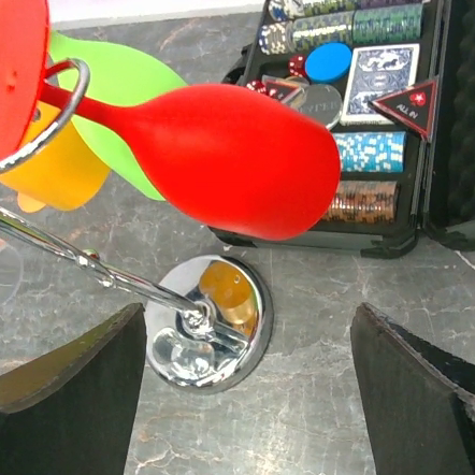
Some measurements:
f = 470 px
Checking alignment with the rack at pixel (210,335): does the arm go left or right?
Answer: left
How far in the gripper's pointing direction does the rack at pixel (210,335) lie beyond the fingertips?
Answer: 6.0 in
